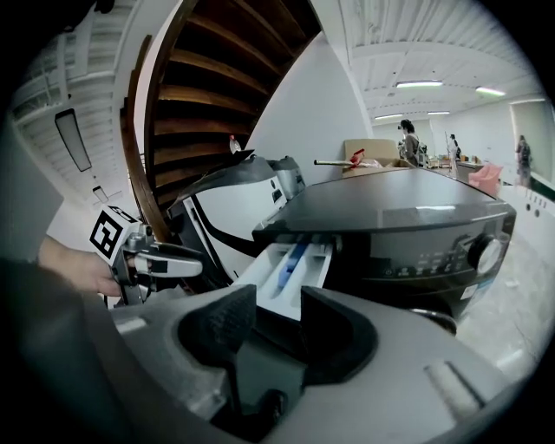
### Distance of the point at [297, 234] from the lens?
About 9.7 in.

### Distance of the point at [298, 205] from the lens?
About 16.1 in.

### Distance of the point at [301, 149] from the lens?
About 58.6 in.

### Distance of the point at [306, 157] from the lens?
About 59.4 in.

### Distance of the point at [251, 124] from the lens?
About 58.9 in.

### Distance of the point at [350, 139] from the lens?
About 48.0 in.

